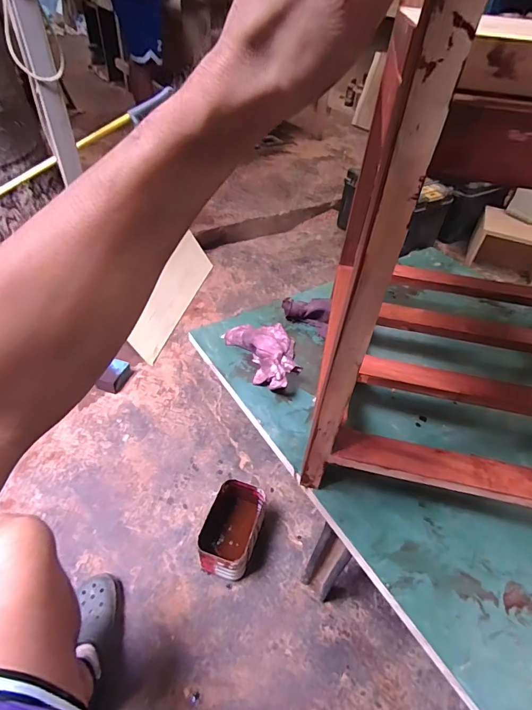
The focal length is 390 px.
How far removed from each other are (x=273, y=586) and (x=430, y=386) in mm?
597

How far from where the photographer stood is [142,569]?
34.02 inches

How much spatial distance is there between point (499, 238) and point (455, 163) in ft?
5.831

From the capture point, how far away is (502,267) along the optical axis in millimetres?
1770

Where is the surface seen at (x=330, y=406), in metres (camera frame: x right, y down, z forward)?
(0.064, 0.051, 0.389)

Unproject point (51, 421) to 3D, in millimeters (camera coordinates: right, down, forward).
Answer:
(-131, 41, 240)

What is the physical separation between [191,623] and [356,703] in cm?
33.9

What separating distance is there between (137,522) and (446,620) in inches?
28.79

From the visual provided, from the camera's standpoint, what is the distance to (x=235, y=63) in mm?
166

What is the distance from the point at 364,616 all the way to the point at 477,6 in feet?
3.138

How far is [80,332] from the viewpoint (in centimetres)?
20.9

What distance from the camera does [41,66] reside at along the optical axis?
908 mm

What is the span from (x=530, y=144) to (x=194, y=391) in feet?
3.564

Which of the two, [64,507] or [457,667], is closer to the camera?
[457,667]

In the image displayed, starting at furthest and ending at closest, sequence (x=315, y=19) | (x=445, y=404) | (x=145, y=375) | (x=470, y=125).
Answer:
(x=145, y=375)
(x=445, y=404)
(x=470, y=125)
(x=315, y=19)

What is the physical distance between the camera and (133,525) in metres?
0.926

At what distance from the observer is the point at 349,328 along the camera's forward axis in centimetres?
31.8

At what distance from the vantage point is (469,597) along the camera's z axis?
16.65 inches

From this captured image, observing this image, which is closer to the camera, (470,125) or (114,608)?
(470,125)

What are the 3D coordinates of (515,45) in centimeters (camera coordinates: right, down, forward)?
(13.8, -17.1, 21.7)

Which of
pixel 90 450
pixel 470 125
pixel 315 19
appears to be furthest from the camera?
pixel 90 450

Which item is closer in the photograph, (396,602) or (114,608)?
(396,602)

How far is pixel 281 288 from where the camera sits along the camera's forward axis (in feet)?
5.337
